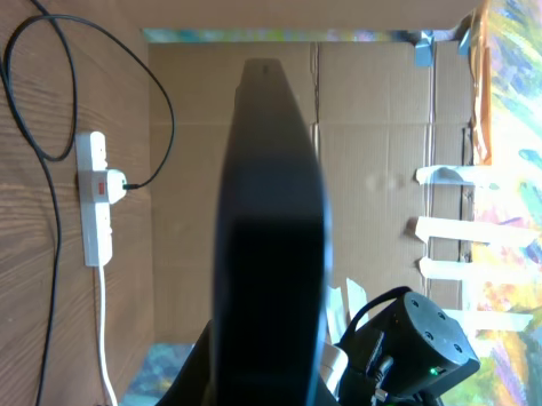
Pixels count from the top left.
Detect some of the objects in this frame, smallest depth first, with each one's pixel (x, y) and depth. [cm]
- white power plug: [100, 188], 53.7 cm
- colorful painted sheet: [154, 36], 94.6 cm
- brown cardboard panel: [453, 74], 95.2 cm
- brown cardboard panel: [360, 82], 95.8 cm
- brown cardboard panel: [201, 81], 97.0 cm
- brown cardboard panel: [367, 170], 98.1 cm
- brown cardboard panel: [184, 197], 99.8 cm

